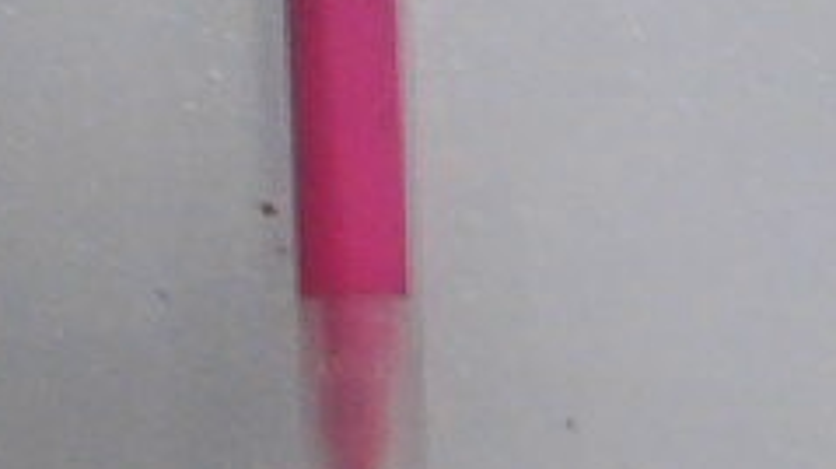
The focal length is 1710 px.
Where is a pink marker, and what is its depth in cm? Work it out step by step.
Pixel: (358, 341)
Edges: (294, 98), (399, 93)
Apparent span = sqrt((399 - 294)^2 + (98 - 93)^2) = 105 px
Actual span: about 1.5 cm
Depth = focal length * actual span / apparent span = 1710 * 1.5 / 105 = 24.4 cm
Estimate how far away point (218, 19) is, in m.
0.243
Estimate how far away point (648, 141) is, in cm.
24.2
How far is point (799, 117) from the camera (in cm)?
24.2
